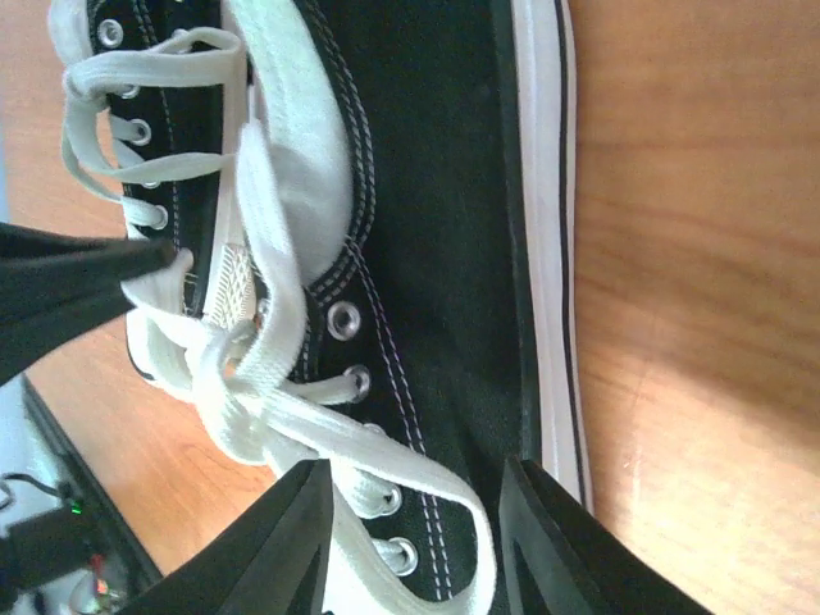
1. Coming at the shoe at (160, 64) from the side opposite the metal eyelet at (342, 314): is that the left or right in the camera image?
left
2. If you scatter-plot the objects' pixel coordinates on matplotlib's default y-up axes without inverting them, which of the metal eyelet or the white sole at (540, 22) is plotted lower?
the white sole
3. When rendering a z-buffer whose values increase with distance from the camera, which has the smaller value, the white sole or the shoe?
the white sole
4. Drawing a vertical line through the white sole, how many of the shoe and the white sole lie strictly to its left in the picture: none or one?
one
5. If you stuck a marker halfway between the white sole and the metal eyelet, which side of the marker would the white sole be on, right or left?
right
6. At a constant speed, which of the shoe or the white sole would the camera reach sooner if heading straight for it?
the white sole
